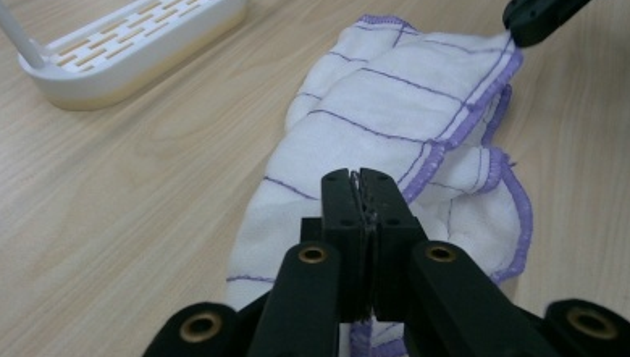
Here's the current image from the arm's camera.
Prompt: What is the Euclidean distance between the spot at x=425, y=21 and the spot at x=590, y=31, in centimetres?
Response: My estimate is 14.3 cm.

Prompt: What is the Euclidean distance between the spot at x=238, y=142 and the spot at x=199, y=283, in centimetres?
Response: My estimate is 8.4 cm.

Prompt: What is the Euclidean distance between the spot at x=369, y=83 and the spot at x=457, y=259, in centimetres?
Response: My estimate is 13.4 cm.

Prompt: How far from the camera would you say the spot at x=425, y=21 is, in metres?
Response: Close to 0.290 m.

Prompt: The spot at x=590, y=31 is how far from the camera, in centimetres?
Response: Maybe 28.9 cm.

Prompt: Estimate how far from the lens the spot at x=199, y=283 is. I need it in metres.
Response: 0.161 m.

